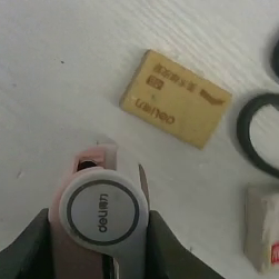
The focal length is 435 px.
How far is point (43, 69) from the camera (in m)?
0.151
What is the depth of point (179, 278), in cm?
9.0
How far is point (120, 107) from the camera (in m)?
0.147
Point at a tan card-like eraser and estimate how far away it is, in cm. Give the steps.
Position in the image: (177, 98)
Edges: (132, 76), (219, 123)
Size in pixels = sqrt((219 - 132)**2 + (123 - 76)**2) = 99 px
Real size ~ 3.4 cm
Distance from the camera = focal length * real size / size in pixels = 435 * 3.4 / 99 = 14.9 cm
